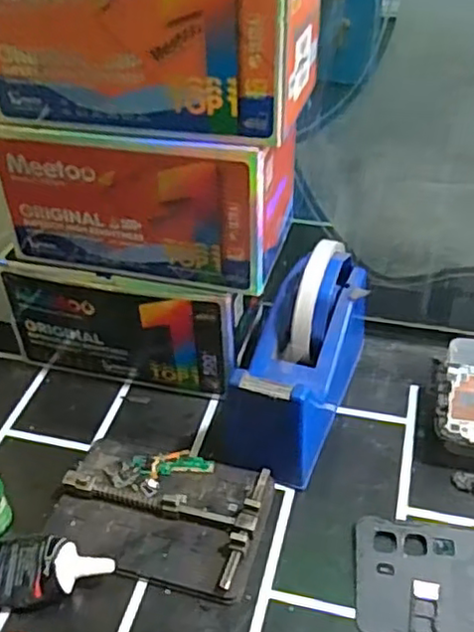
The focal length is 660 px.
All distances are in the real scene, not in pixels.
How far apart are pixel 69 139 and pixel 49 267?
3.91 inches

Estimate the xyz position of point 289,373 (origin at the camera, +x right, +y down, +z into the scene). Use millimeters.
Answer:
(35, 39, 437)

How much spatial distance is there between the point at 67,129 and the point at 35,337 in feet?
0.56

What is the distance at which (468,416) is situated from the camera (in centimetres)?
42.9

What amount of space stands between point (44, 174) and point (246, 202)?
12.9 centimetres

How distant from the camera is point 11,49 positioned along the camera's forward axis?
370 mm

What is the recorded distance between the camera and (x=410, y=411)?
0.47 metres

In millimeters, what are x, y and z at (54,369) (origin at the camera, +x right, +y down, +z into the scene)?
(-145, 42, 512)

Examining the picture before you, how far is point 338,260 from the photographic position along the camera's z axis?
45.1 cm

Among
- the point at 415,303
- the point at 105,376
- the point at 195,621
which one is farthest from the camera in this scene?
the point at 415,303

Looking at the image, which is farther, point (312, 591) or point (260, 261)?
point (260, 261)

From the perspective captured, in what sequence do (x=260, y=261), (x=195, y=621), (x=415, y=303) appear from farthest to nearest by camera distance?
(x=415, y=303), (x=260, y=261), (x=195, y=621)

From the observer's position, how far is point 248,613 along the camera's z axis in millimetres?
354

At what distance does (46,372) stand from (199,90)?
0.853ft

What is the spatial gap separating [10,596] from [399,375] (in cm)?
30.9

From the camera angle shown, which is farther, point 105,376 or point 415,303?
point 415,303

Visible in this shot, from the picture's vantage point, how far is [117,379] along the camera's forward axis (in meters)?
0.50

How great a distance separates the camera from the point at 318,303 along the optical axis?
0.44m

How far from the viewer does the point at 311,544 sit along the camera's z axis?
1.265 ft

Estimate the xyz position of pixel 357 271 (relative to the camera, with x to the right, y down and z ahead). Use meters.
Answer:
(0.085, -0.031, 0.475)

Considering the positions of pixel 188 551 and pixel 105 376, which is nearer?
pixel 188 551

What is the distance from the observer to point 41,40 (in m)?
0.36
